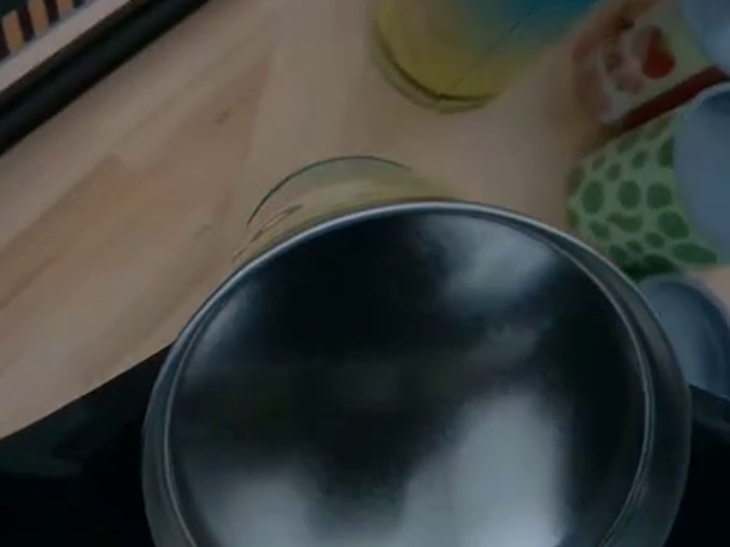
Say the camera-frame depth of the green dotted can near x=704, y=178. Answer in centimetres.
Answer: 19.5cm
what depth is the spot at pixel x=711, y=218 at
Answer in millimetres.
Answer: 192mm
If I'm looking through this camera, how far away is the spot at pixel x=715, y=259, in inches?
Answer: 7.7in
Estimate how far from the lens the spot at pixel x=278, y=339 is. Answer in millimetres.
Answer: 65mm
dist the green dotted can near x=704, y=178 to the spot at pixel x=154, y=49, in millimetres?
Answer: 310mm
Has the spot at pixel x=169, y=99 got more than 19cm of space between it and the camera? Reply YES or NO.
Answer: YES
